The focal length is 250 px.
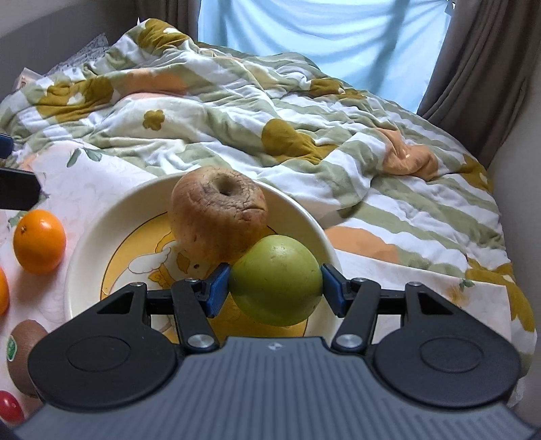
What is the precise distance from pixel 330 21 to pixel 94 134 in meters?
1.156

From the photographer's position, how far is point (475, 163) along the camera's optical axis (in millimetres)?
732

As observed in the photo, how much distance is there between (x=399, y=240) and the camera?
17.22 inches

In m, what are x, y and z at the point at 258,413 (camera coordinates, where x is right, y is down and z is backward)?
(-0.003, 0.038, -0.035)

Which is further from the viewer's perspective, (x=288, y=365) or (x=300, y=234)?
(x=300, y=234)

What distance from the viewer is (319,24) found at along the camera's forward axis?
1014 mm

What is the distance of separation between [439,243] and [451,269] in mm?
75

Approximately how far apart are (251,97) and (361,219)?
0.466 metres

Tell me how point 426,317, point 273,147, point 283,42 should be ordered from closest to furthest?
point 426,317 < point 273,147 < point 283,42

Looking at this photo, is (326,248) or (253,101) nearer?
(326,248)

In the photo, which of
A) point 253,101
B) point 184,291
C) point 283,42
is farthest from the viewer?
point 283,42

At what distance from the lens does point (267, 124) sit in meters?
0.580

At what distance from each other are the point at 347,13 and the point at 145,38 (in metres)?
0.936

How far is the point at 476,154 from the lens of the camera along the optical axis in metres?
0.930

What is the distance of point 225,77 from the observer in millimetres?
720

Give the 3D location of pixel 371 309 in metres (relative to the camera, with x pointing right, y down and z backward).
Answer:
(0.032, 0.033, -0.074)

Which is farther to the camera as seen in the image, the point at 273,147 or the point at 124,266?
the point at 273,147

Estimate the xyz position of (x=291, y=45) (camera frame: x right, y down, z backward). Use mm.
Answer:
(97, -870, -1135)

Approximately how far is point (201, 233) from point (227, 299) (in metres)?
0.056

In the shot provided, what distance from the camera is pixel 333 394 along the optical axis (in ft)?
0.128

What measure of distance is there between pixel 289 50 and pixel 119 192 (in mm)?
1274

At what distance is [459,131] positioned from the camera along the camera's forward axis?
936mm

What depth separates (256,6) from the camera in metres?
1.036
